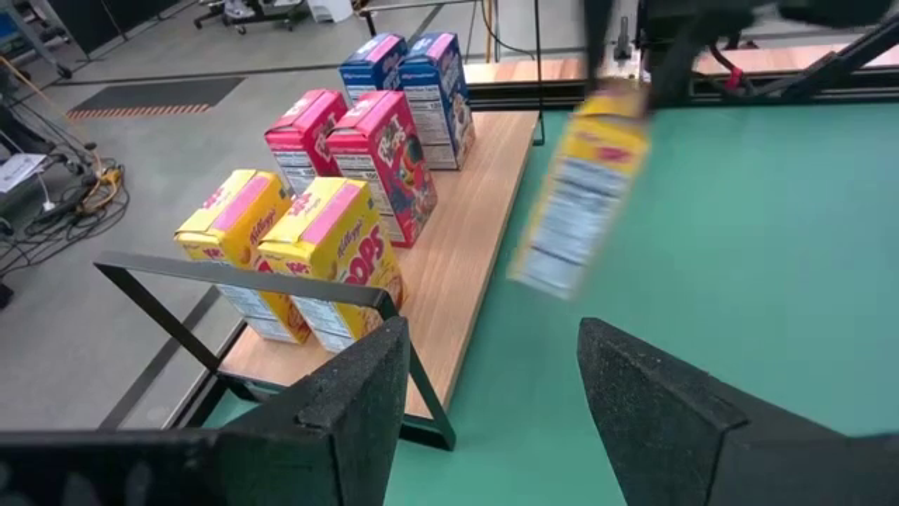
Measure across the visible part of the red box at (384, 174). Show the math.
Actual size ≈ 13.2 cm
Edge pixels: (360, 100), (407, 246)
Size in pixels = √((407 - 360)² + (246 - 100)²) = 153 px
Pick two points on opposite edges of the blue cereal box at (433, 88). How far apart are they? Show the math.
Actual size ≈ 13.4 cm
Edge pixels: (424, 34), (448, 168)
Size in pixels = √((448 - 424)² + (168 - 34)²) = 136 px
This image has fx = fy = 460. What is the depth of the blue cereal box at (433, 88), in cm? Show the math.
Distance from the camera = focal length × actual size / size in pixels = 460 × 13.4 / 136 = 45.3 cm
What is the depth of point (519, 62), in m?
0.73
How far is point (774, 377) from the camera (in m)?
0.33
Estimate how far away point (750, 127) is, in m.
0.52
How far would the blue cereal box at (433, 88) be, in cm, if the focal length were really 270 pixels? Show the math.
Distance from the camera = focal length × actual size / size in pixels = 270 × 13.4 / 136 = 26.6 cm
